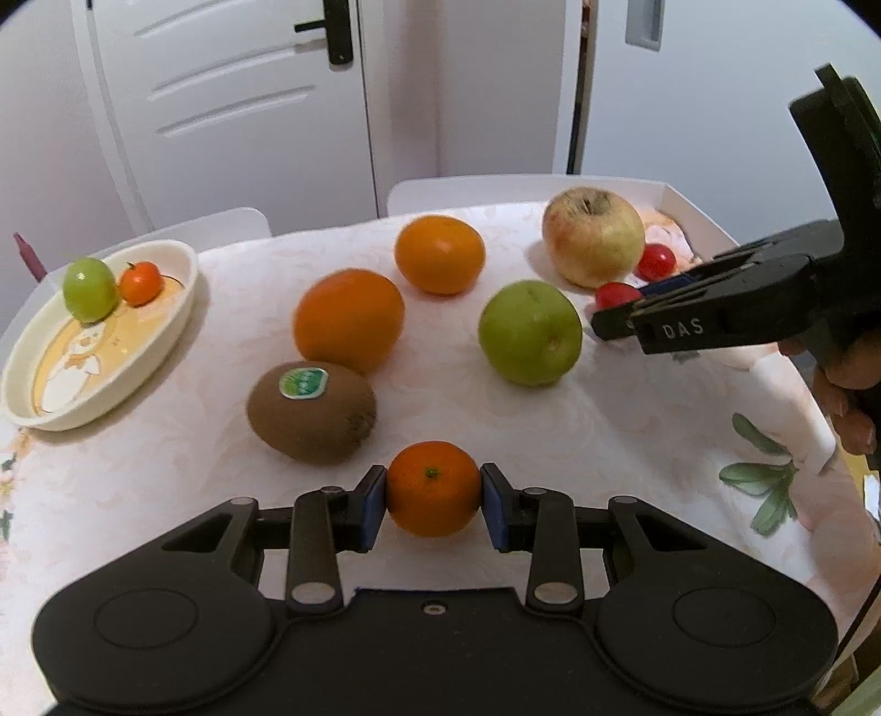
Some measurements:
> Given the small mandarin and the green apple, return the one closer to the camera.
The green apple is the nearer one.
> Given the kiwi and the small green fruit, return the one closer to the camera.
The kiwi is the nearer one.
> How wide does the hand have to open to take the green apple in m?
Around 0.05 metres, I'd say.
